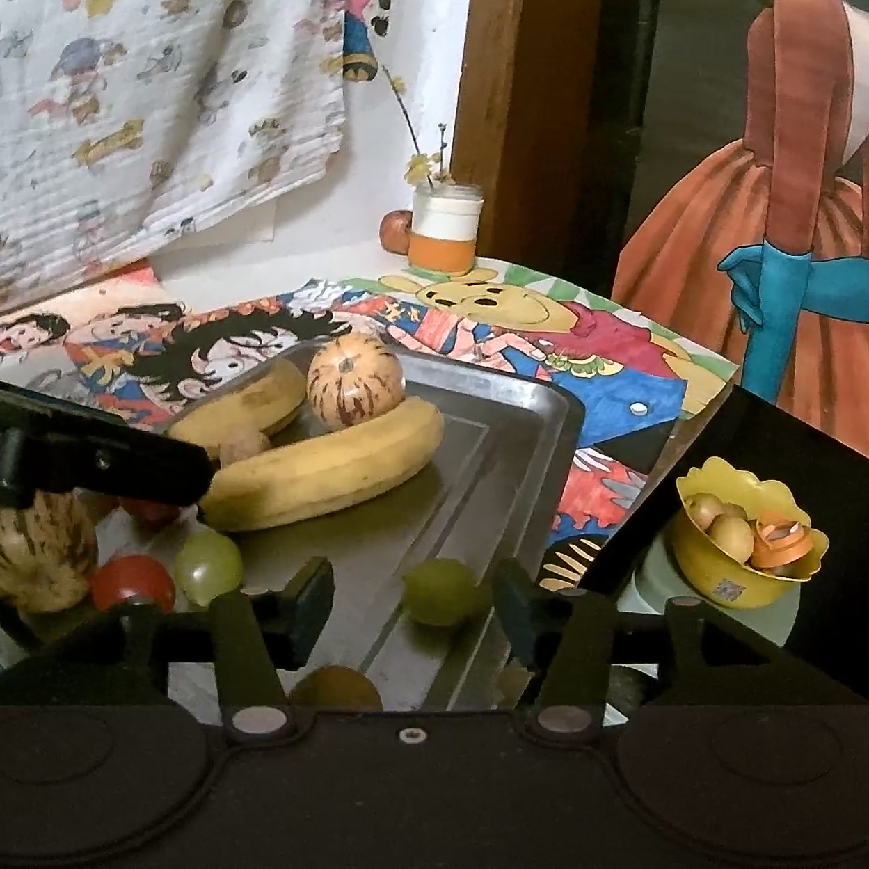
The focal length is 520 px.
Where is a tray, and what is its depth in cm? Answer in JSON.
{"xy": [519, 453], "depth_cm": 27.6}
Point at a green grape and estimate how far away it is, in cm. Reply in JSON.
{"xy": [442, 592], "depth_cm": 17.2}
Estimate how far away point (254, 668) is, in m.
0.06
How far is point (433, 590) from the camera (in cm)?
17.2
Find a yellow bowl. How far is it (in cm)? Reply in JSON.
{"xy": [748, 564], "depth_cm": 49.1}
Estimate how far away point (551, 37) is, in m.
0.52
